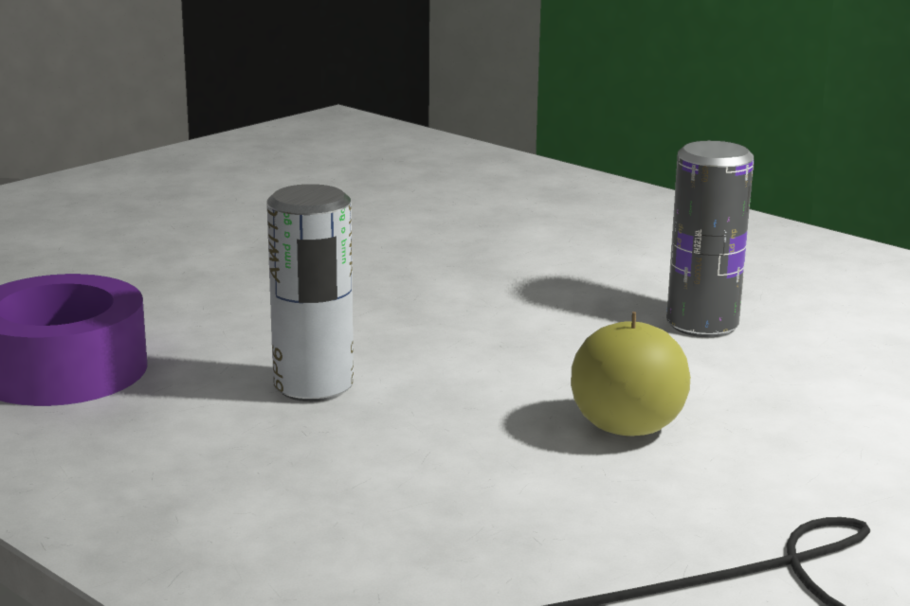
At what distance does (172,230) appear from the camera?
1302 mm

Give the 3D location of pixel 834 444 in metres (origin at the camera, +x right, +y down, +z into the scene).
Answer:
(0.235, 0.088, 0.939)

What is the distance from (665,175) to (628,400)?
1.542 meters

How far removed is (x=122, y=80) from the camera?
12.860ft

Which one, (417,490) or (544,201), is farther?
(544,201)

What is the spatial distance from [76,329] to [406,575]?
30.8 centimetres

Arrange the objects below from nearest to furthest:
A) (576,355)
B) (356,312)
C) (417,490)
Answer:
(417,490)
(576,355)
(356,312)

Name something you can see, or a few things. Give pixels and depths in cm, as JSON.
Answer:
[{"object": "can", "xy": [709, 238], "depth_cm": 106.4}]

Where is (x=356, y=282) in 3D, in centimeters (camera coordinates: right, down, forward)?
(-7.7, -1.6, 119.1)

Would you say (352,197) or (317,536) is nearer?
(317,536)

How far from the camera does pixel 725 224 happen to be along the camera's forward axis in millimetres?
1061

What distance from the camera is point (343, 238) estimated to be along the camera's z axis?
95.5 centimetres

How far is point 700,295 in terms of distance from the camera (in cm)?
108.1

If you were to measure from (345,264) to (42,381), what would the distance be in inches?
8.20

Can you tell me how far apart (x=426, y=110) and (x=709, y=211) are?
111.23 inches

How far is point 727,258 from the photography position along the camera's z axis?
3.515ft

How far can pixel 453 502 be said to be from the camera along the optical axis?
2.841 feet

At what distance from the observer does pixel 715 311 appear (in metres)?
1.085
